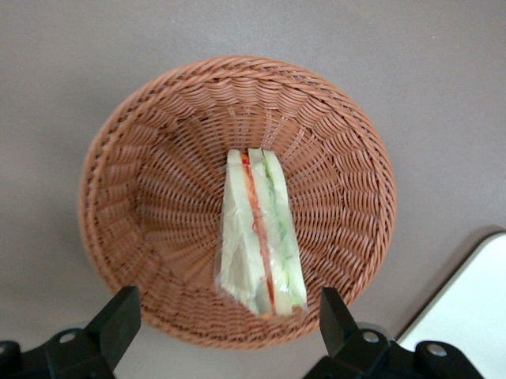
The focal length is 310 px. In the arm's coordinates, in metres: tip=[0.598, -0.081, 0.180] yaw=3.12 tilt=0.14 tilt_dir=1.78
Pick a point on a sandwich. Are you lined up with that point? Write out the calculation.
Sandwich: pixel (261, 234)
Going straight down, the gripper lands at: (236, 223)
Error right in the image ≈ 0.020 m
Error up in the image ≈ -0.006 m
Image right, in the arm's axes = (cos(yaw), sin(yaw)) = (cos(3.12), sin(3.12)) = (-1.000, 0.022)
Image up, in the arm's axes = (-sin(yaw), cos(yaw)) = (-0.022, -1.000)
Move = error right · image right + error up · image up = 0.020 · (-1.000, 0.022) + (-0.006) · (-0.022, -1.000) = (-0.020, 0.006) m
New position = tip + move = (0.598, -0.081) + (-0.020, 0.006) = (0.578, -0.075) m
Length of the move = √((-0.020)² + 0.006²) = 0.021 m
Lined up (within 0.02 m)? 0.021 ≥ 0.02, so no
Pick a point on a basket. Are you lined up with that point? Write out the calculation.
Basket: pixel (142, 181)
Going straight down, the gripper lands at: (236, 223)
Error right in the image ≈ -0.097 m
Error up in the image ≈ 0.018 m
Image right, in the arm's axes = (cos(yaw), sin(yaw)) = (cos(3.12), sin(3.12)) = (-1.000, 0.022)
Image up, in the arm's axes = (-sin(yaw), cos(yaw)) = (-0.022, -1.000)
Move = error right · image right + error up · image up = -0.097 · (-1.000, 0.022) + 0.018 · (-0.022, -1.000) = (0.097, -0.020) m
New position = tip + move = (0.598, -0.081) + (0.097, -0.020) = (0.695, -0.101) m
Length of the move = √(0.097² + (-0.020)²) = 0.099 m
Lined up (within 0.02 m)? 0.099 ≥ 0.02, so no
